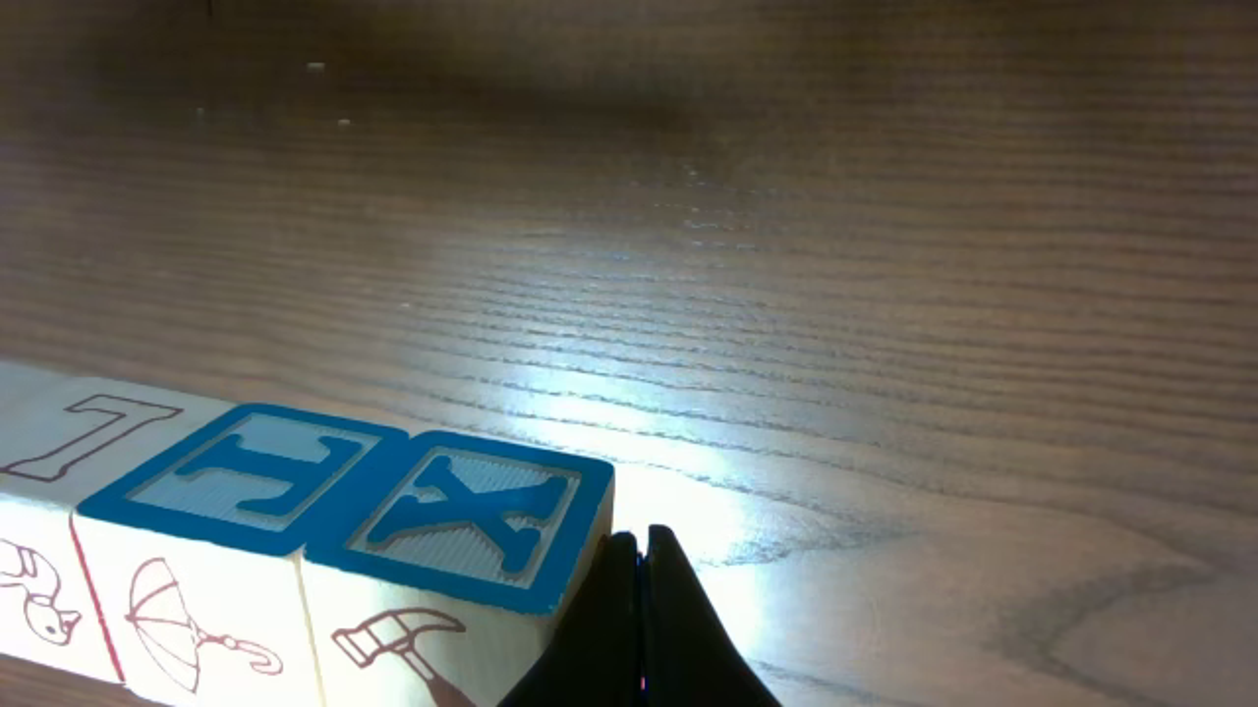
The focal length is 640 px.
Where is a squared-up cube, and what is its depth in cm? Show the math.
Position in the image: (85, 425)
Endpoints: (41, 663), (121, 383)
Span in the image = √((121 - 41)² + (663 - 383)²) = 291 px
Actual span ≈ 4.5 cm
Distance = focal length · actual span / span in the image = 640 · 4.5 / 291 = 9.9 cm
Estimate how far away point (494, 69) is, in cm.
18.4
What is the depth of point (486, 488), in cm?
9.6
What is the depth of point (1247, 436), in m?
0.170
